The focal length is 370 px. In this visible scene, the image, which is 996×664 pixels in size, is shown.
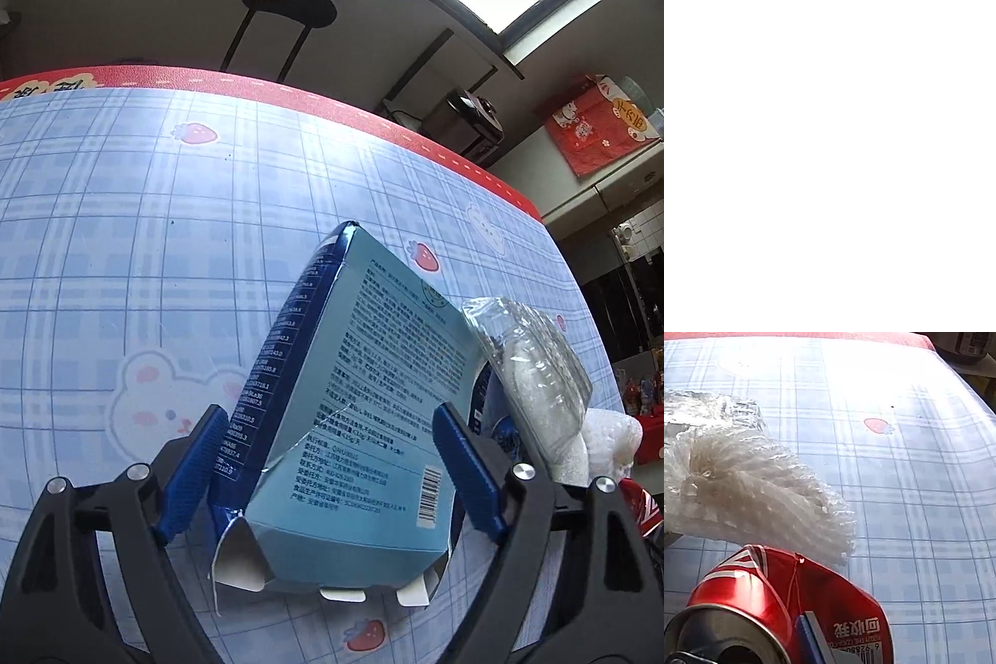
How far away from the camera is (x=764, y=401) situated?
1.197 feet

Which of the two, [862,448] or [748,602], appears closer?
[748,602]

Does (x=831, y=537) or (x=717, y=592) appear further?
(x=831, y=537)

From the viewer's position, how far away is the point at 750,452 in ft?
0.613

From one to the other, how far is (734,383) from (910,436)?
19.4 centimetres

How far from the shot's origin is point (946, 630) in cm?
23.4

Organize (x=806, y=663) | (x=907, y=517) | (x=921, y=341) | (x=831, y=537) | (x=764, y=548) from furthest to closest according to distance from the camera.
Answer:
(x=921, y=341) > (x=907, y=517) > (x=831, y=537) > (x=764, y=548) > (x=806, y=663)

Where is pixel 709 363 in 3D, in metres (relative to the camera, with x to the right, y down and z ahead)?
(-0.137, -0.165, 0.409)

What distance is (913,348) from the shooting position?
0.487m

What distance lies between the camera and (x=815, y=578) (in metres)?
0.141

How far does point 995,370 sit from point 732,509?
1.275 metres

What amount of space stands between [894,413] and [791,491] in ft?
0.713

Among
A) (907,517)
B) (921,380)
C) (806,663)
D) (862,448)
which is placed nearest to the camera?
(806,663)

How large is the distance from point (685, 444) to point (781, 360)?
0.892 ft

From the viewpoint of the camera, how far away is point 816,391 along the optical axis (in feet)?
1.266

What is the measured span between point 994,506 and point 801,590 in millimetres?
230

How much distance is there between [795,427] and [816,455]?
0.041m

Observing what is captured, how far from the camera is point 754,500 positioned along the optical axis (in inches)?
7.56

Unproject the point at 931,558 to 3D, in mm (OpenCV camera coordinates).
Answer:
(77, 43, 270)

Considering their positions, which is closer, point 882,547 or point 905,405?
point 882,547

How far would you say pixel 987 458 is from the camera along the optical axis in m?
0.337

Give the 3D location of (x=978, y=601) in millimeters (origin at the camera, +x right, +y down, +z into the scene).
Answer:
(113, 71, 251)

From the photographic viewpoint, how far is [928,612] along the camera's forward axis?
9.51 inches
